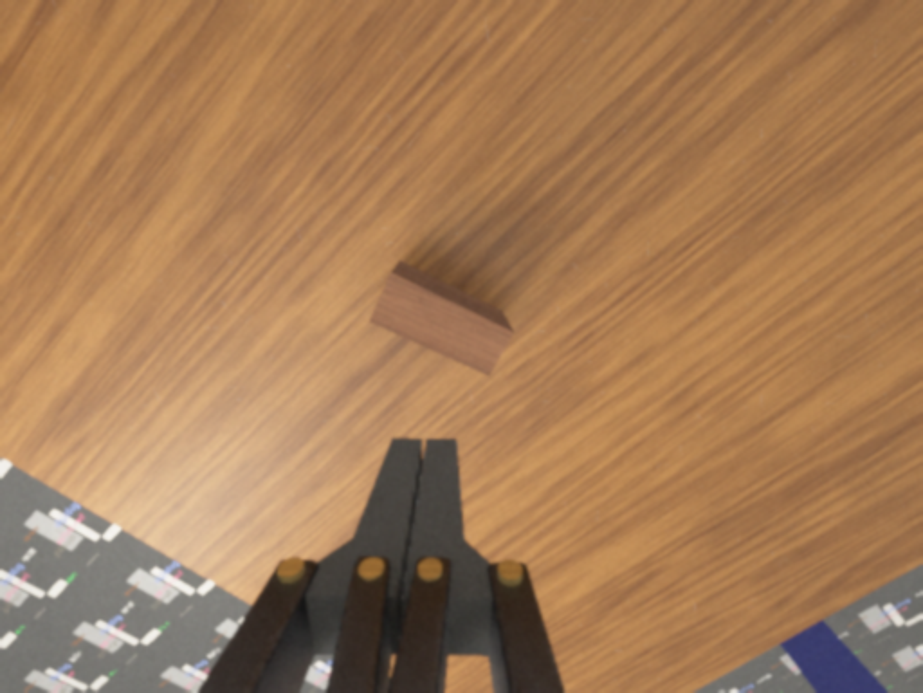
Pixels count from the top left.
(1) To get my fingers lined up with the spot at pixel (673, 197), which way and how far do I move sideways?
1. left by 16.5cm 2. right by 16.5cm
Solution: 2. right by 16.5cm
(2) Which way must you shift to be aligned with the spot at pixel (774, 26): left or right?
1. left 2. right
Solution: 2. right
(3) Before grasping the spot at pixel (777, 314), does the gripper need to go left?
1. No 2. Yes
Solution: 1. No
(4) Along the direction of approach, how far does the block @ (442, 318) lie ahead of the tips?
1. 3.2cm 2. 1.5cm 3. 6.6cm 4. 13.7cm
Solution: 4. 13.7cm
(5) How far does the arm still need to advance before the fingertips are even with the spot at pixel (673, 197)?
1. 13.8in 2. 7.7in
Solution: 2. 7.7in
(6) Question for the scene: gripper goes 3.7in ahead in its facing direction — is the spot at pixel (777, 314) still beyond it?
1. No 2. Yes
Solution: 2. Yes
